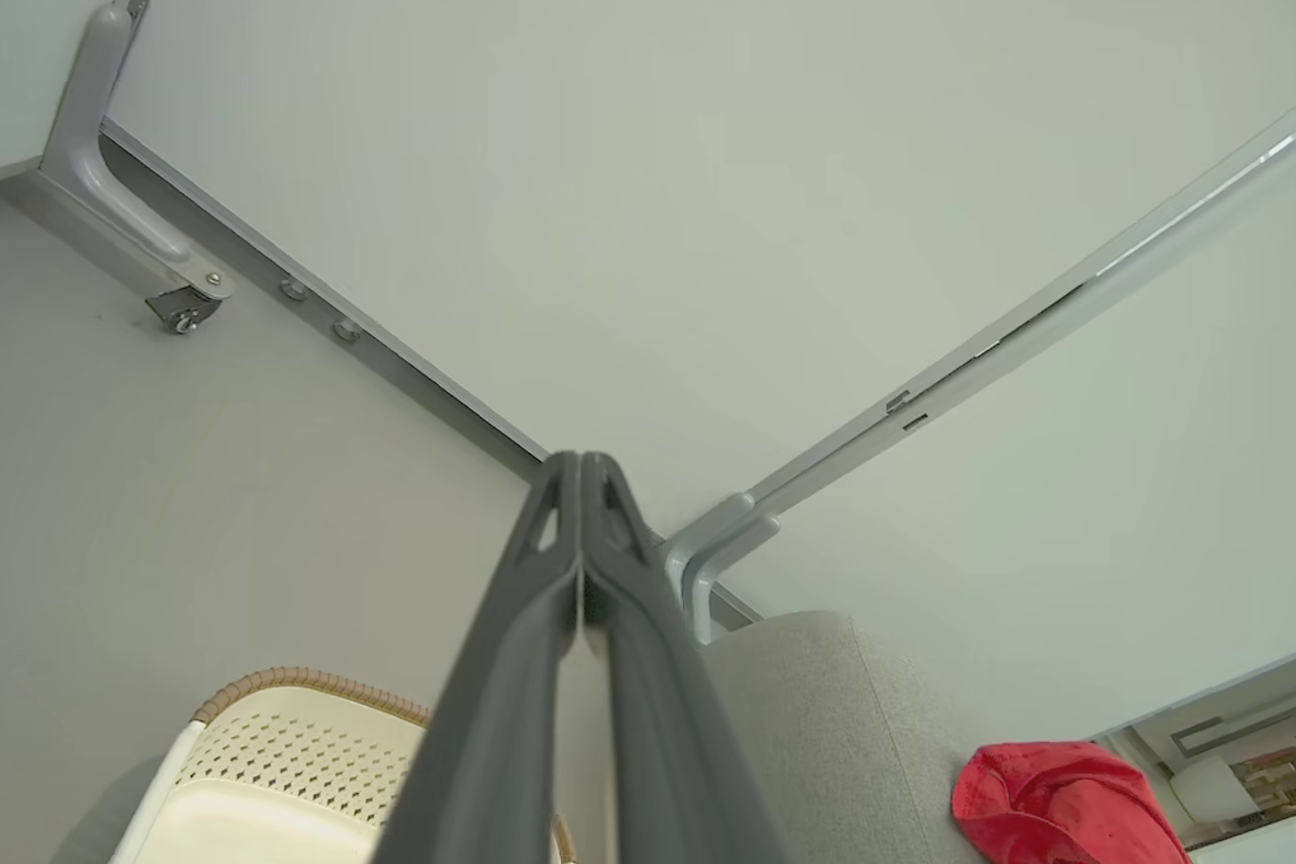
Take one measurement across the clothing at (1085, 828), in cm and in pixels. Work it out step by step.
Physical span ≈ 15.8 cm
Edge pixels: (959, 828), (1171, 828)
Apparent span = 1171 - 959 = 212 px
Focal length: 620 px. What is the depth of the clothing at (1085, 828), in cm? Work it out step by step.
Depth = focal length · physical span / apparent span = 620 · 15.8 / 212 = 46.2 cm
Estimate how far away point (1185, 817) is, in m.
3.26
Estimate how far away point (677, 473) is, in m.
0.95
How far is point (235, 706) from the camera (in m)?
0.38
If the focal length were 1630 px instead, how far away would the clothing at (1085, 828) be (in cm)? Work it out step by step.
Depth = focal length · physical span / apparent span = 1630 · 15.8 / 212 = 121.5 cm
